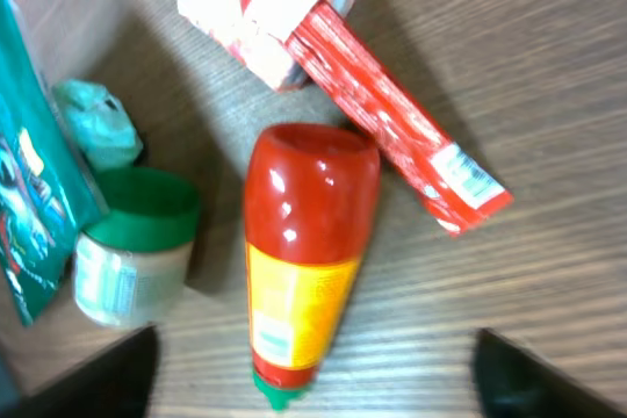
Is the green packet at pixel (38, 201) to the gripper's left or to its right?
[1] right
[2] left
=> 2
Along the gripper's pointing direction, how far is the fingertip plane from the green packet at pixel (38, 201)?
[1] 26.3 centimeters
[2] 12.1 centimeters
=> 2
